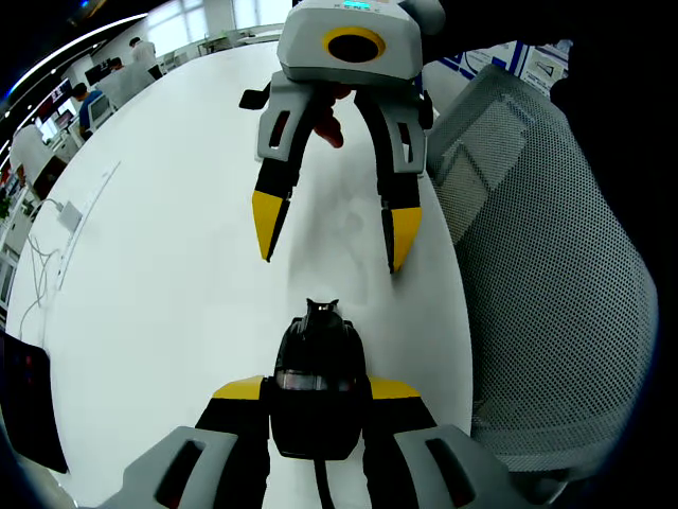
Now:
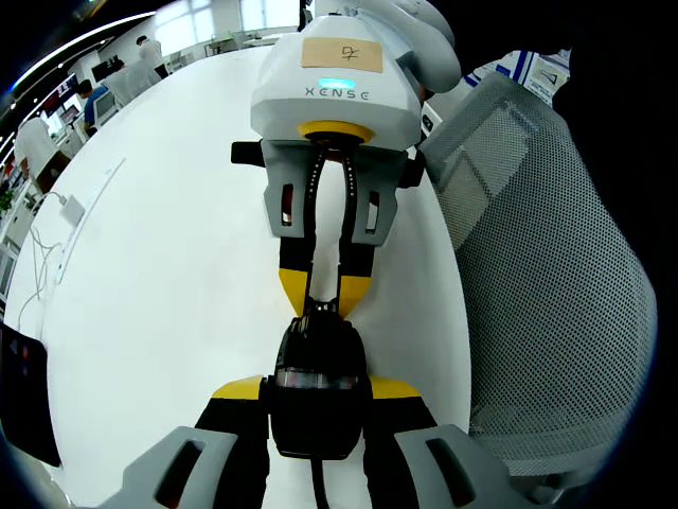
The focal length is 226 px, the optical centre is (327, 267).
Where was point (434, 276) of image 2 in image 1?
[434, 272]
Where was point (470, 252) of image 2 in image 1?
[470, 247]
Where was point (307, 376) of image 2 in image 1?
[306, 378]
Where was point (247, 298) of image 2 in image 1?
[245, 299]
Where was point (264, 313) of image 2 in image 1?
[262, 314]
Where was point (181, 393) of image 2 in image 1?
[182, 397]
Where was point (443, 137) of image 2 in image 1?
[441, 130]
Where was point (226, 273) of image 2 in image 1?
[223, 273]
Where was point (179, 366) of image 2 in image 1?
[179, 369]
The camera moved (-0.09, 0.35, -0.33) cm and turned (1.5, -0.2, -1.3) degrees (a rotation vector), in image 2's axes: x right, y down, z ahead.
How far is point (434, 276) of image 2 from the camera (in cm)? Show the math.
In image 1: (434, 272)
Lens distortion: too large to triangulate
Estimated depth ≈ 20.1 cm
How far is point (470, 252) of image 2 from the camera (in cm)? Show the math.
In image 1: (470, 247)
Lens distortion: too large to triangulate
Estimated depth ≈ 23.0 cm
